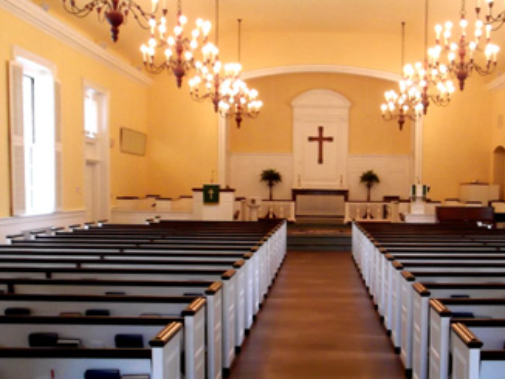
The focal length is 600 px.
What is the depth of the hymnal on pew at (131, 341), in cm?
347.1
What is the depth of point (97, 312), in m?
4.043
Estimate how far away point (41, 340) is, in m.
3.527
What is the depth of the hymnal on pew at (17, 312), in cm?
407.4
